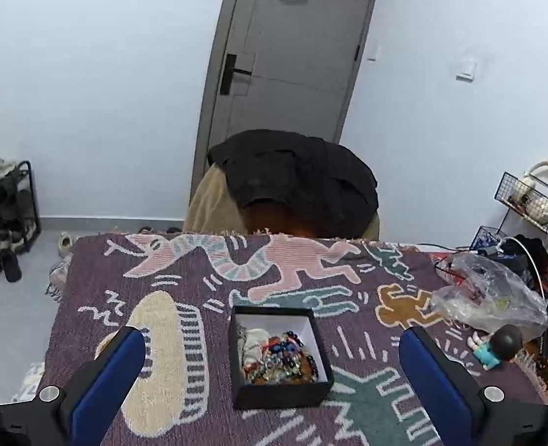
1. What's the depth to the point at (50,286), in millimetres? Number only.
420
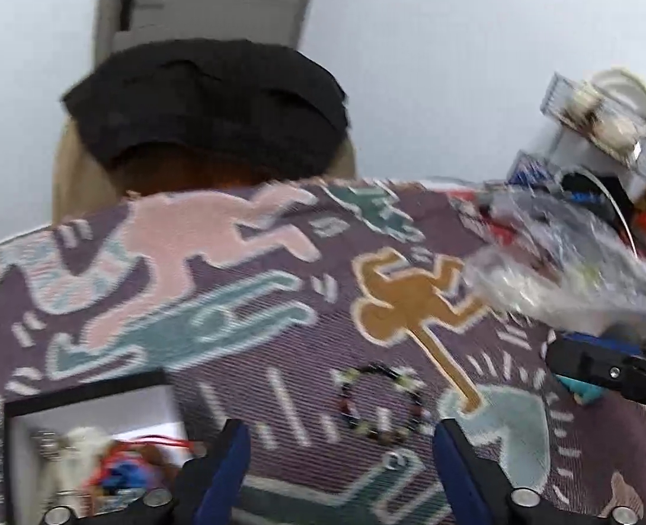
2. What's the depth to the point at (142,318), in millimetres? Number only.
262
